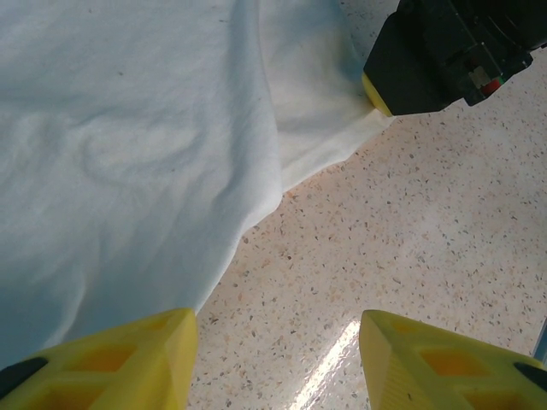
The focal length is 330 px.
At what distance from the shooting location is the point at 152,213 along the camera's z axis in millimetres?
175

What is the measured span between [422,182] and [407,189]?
0.016 metres

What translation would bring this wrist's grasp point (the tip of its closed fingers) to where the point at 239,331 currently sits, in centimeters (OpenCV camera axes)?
(-1.9, 3.1, 7.8)

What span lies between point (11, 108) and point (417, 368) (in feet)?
0.692

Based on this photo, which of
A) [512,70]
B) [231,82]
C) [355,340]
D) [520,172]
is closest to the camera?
[512,70]

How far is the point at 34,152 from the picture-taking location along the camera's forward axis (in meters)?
0.167

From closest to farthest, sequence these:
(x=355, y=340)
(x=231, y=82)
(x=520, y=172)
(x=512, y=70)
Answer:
1. (x=512, y=70)
2. (x=355, y=340)
3. (x=231, y=82)
4. (x=520, y=172)

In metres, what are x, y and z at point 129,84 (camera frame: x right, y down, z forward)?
(-0.085, -0.071, 0.194)

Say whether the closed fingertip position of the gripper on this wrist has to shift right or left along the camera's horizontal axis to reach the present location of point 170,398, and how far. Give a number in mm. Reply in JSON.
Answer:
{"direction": "left", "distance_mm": 24}

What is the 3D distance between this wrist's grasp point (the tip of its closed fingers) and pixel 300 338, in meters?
0.096

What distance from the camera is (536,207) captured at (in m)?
0.273

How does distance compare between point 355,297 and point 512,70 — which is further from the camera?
point 355,297

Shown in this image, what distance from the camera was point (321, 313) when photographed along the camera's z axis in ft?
0.617

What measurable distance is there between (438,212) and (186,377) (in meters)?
0.211

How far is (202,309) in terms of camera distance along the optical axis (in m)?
0.169

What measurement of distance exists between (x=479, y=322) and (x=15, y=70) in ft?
1.040

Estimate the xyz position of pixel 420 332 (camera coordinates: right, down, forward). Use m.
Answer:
(0.034, 0.029, 0.075)

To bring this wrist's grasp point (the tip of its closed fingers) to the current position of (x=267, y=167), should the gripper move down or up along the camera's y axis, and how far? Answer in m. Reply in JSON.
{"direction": "up", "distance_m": 0.057}

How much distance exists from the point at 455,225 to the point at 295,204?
125mm

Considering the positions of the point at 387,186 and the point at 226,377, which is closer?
the point at 226,377

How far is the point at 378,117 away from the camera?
0.247 m

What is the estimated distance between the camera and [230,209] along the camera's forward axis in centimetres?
18.9

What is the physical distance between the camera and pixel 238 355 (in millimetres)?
168

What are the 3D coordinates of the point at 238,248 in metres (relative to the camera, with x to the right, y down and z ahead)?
(-0.019, 0.024, 0.185)

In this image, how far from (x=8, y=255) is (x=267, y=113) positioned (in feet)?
0.519

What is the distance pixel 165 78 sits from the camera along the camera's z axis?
0.202 m

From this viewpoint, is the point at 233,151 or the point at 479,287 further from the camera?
the point at 479,287
